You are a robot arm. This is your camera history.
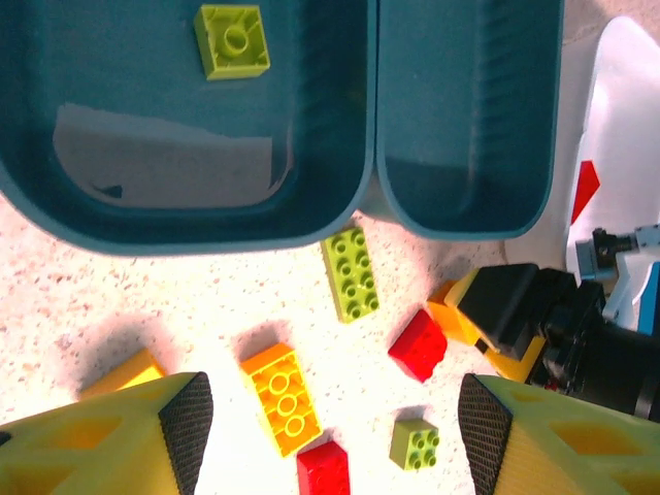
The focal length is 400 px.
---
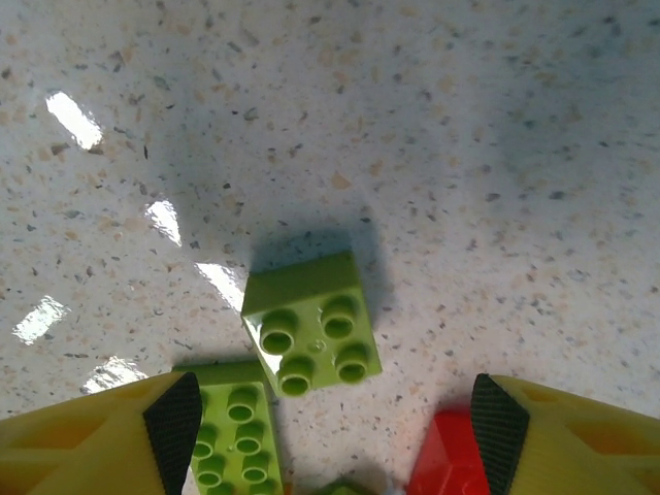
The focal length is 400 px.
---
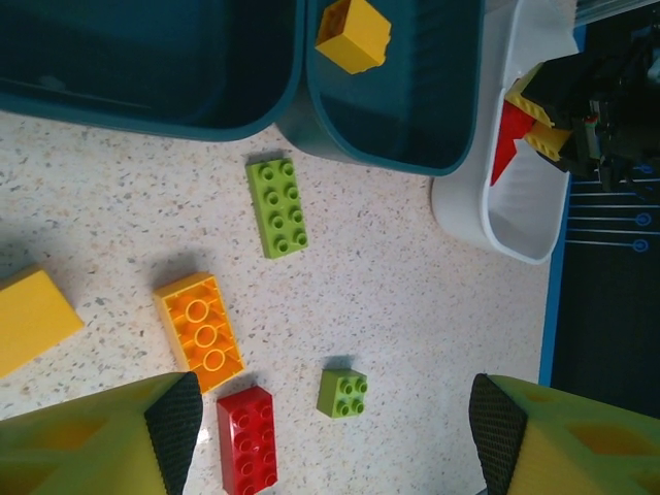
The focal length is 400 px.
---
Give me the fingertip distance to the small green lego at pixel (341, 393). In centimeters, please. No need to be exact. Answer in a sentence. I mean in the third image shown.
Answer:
From the fingertips, the distance to the small green lego at pixel (341, 393) comes to 22 centimetres.
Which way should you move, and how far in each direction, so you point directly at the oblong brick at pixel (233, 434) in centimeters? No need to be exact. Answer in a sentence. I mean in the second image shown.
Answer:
To point right at the oblong brick at pixel (233, 434), I need to shift 3 centimetres left and 4 centimetres down.
